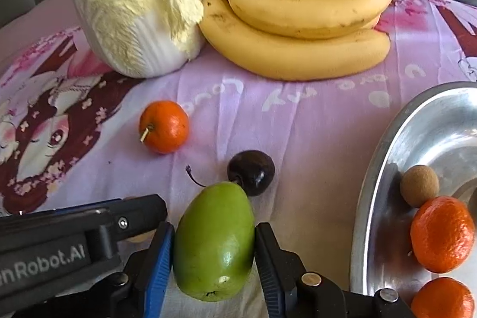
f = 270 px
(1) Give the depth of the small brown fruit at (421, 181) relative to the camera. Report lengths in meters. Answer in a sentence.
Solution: The small brown fruit at (421, 181) is at a depth of 0.112 meters.
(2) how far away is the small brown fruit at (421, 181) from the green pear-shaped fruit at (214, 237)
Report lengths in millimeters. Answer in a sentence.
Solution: A straight line from the green pear-shaped fruit at (214, 237) to the small brown fruit at (421, 181) would be 116 millimeters long.
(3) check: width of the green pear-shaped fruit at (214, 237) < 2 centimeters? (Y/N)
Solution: N.
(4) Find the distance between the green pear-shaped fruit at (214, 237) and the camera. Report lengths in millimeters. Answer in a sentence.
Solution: From the lens, the green pear-shaped fruit at (214, 237) is about 104 millimeters away.
